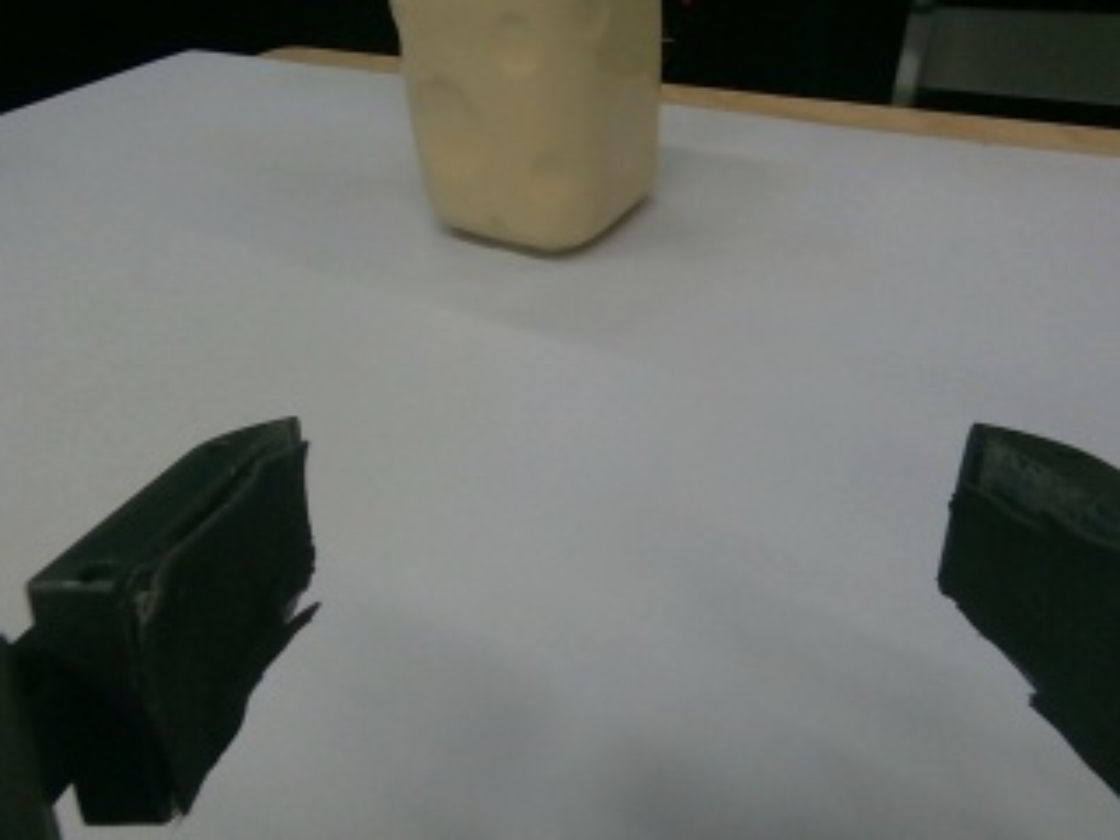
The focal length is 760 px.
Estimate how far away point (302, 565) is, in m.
0.088
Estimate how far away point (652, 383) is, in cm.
24.2
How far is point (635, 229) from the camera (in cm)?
32.3
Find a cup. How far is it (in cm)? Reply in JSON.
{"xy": [537, 113], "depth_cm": 26.6}
